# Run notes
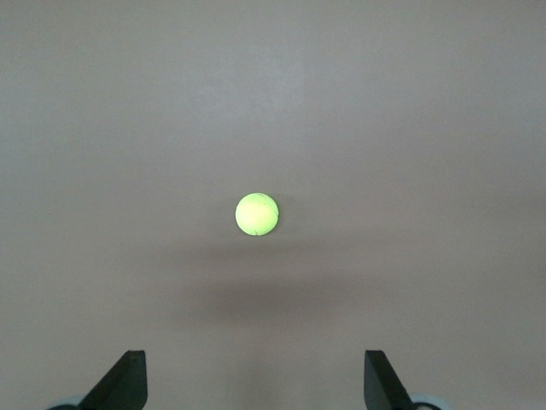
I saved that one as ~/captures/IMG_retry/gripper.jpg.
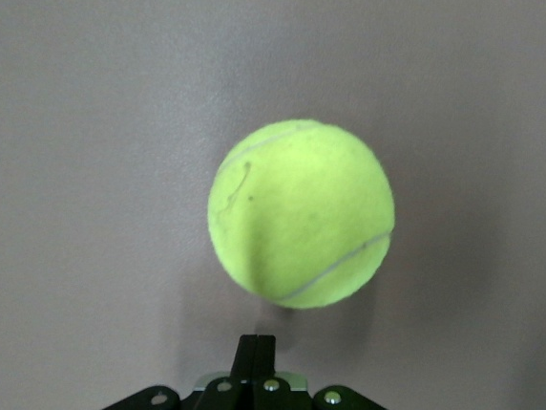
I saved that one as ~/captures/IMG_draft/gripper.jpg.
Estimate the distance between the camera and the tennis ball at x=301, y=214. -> About 11.5 cm.
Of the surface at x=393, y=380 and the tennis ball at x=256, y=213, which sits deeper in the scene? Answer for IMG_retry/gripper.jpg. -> The tennis ball at x=256, y=213.
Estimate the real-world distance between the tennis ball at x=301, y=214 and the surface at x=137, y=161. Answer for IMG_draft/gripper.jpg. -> About 8.2 cm.
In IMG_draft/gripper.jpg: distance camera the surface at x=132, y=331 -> About 16.5 cm.
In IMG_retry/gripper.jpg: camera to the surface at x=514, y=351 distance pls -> About 63.9 cm.
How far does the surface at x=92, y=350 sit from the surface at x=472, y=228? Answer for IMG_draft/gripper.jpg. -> About 17.7 cm.
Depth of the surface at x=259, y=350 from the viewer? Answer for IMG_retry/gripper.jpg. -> About 64.2 cm.
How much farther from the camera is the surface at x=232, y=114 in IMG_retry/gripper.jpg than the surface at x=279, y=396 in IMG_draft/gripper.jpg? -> 47.1 cm.
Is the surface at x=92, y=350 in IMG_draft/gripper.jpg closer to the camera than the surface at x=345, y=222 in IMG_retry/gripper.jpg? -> Yep.
